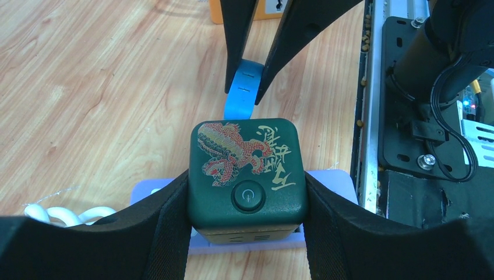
In the wrist camera image, does the purple power strip at (335, 179) need to be moved right or left to be at the dark green cube plug at (247, 205)?
Left.
Moving the purple power strip at (335, 179) so it sits at the dark green cube plug at (247, 205): farther from the camera, or closer to the camera?
Closer.
